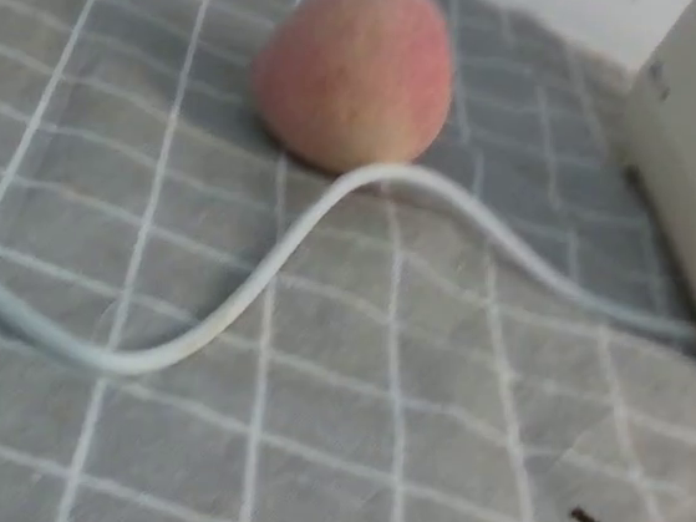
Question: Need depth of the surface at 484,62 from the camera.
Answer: 66.3 centimeters.

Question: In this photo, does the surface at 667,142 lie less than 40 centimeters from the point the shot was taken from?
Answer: No.

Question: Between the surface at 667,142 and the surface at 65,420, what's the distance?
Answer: 36.5 centimeters.

